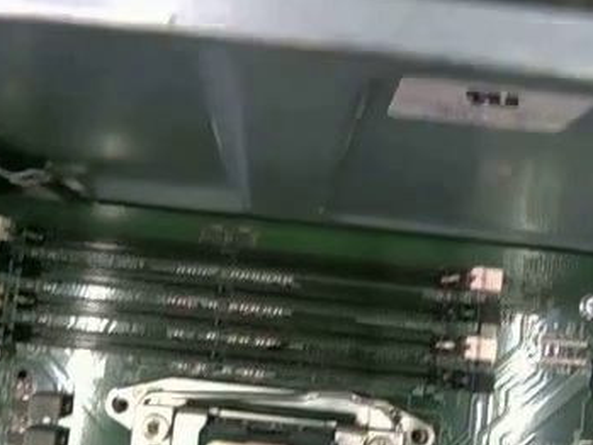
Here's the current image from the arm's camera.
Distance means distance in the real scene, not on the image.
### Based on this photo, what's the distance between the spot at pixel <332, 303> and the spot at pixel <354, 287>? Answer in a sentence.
The spot at pixel <354, 287> lies at a distance from the spot at pixel <332, 303> of about 0.009 metres.

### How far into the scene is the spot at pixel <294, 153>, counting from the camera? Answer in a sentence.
In this image, the depth of the spot at pixel <294, 153> is roughly 0.149 metres.

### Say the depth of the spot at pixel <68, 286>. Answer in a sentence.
Along the camera's viewing axis, the spot at pixel <68, 286> is 0.209 metres out.

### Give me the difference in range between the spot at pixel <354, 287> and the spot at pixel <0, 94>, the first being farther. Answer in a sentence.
Along the viewing axis, the spot at pixel <354, 287> lies beyond the spot at pixel <0, 94> by 0.080 metres.

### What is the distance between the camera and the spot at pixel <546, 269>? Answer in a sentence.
The distance between the camera and the spot at pixel <546, 269> comes out to 0.219 metres.

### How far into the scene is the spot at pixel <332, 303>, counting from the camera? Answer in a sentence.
From the viewpoint of this photo, the spot at pixel <332, 303> is 0.212 metres away.

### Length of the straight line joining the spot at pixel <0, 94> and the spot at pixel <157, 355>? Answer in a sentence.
A string stretched from the spot at pixel <0, 94> to the spot at pixel <157, 355> would measure 0.101 metres.

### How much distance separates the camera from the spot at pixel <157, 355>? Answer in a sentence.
Seen from the camera, the spot at pixel <157, 355> lies at a depth of 0.207 metres.

